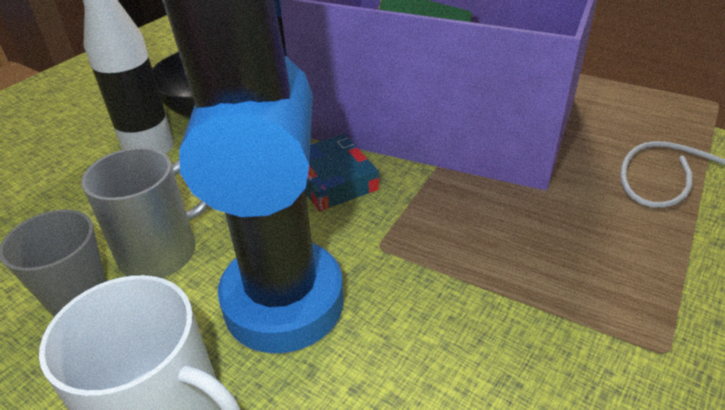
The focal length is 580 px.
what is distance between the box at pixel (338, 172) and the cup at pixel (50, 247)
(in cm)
27.8 centimeters

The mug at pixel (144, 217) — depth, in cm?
49.7 centimeters

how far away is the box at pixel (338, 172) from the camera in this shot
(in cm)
61.1 centimeters

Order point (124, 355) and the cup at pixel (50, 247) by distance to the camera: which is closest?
point (124, 355)

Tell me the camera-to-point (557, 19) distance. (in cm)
69.8 centimeters

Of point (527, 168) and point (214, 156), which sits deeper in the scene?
point (527, 168)

